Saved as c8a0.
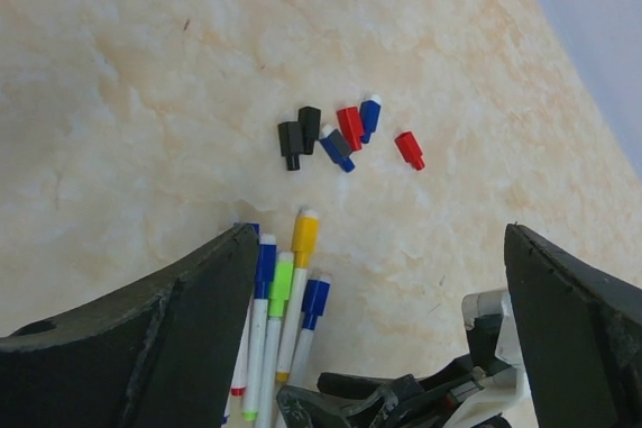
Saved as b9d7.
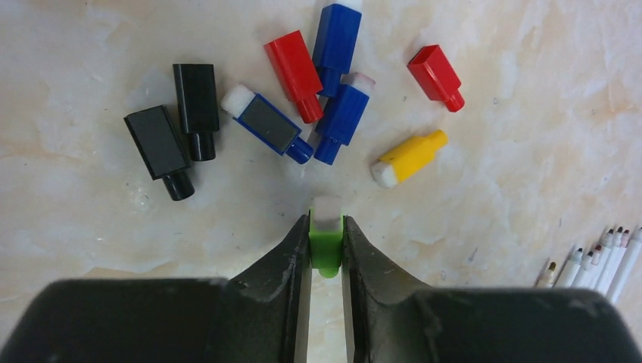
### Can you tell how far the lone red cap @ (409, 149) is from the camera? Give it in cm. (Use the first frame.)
41.3 cm

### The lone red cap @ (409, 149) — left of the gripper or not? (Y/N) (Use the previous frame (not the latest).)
N

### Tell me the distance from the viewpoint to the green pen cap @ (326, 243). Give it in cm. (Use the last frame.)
12.0 cm

